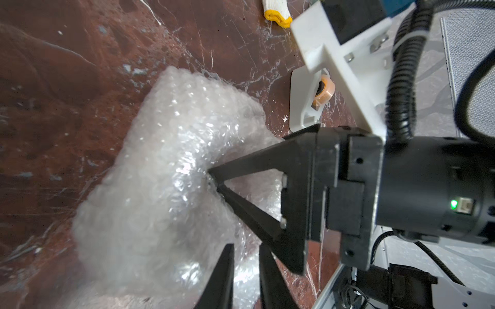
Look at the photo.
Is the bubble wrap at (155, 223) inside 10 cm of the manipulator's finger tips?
yes
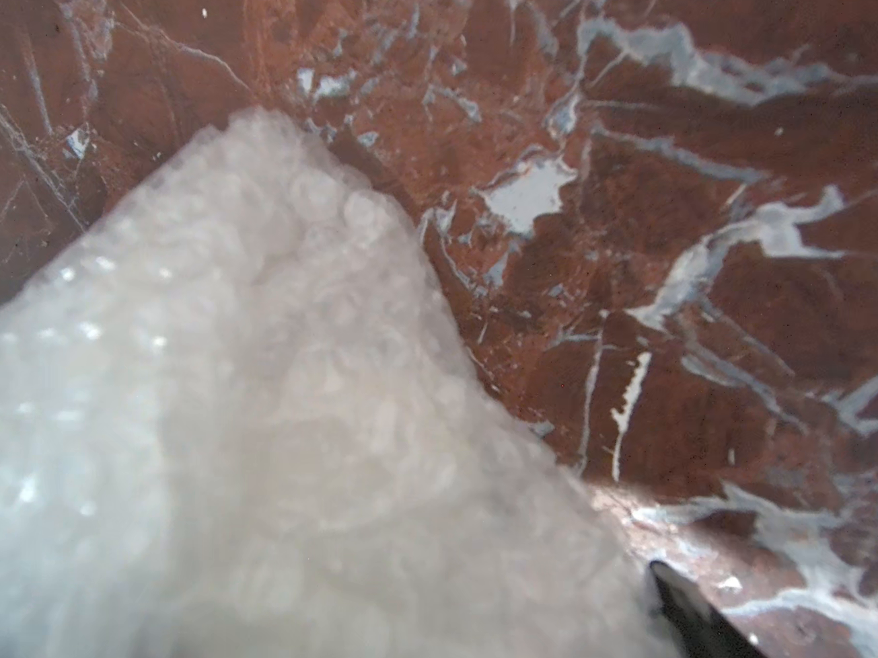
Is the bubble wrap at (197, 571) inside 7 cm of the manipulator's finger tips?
yes
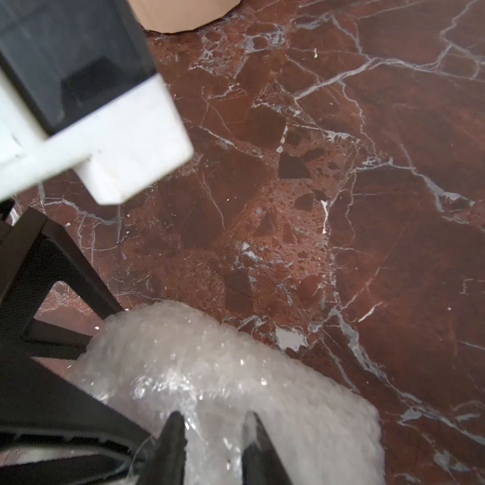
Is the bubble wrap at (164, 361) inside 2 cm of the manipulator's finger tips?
no
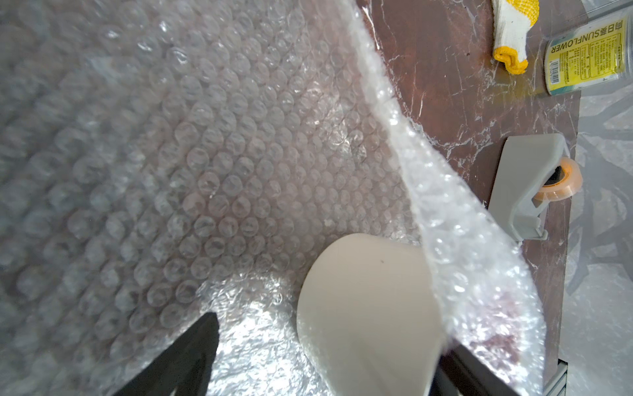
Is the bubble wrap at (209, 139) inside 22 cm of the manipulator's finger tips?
yes
